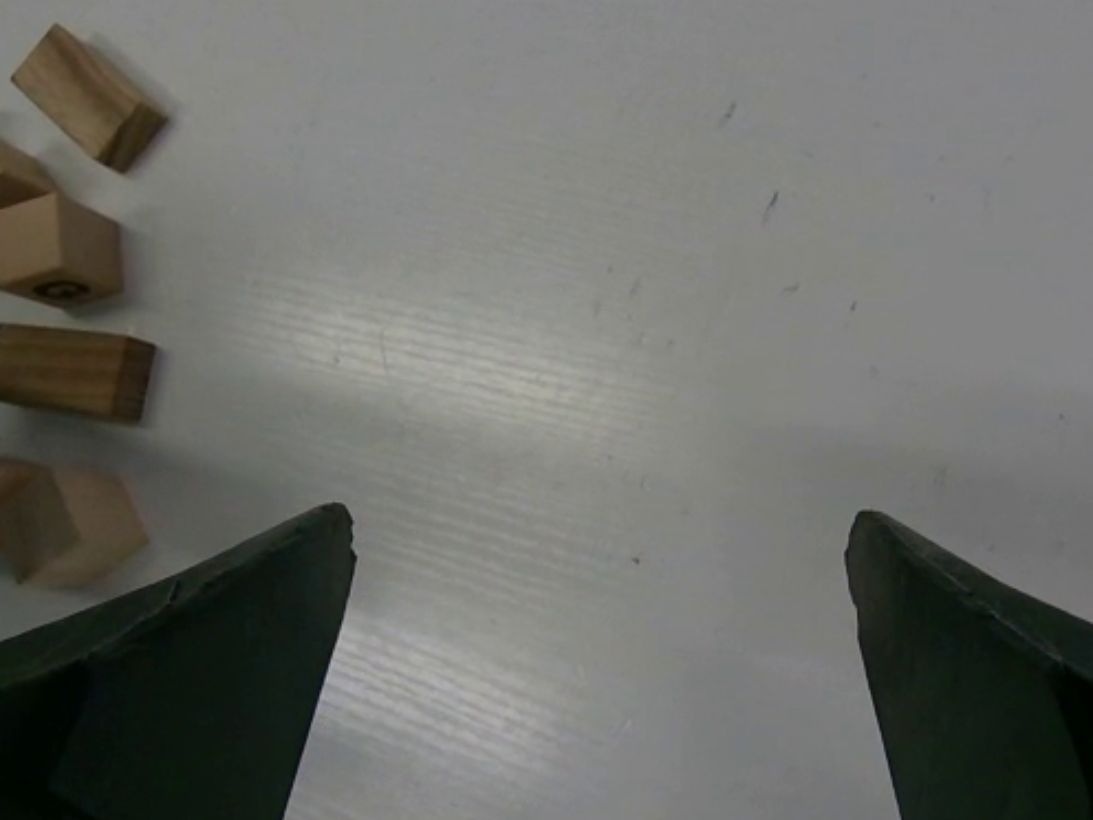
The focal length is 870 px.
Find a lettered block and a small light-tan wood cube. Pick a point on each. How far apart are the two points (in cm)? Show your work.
Lettered block: at (69, 525), depth ≈ 28.7 cm
Small light-tan wood cube: at (53, 247), depth ≈ 30.4 cm
Gap in the image plane ≈ 9.8 cm
Depth gap = 30.4 - 28.7 = 1.7 cm
Distance = √(gap in the image plane² + depth gap²) = √(9.8² + 1.7²) = 9.9 cm
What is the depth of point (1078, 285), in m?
0.26
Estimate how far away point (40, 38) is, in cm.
33.9
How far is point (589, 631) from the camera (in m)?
0.27
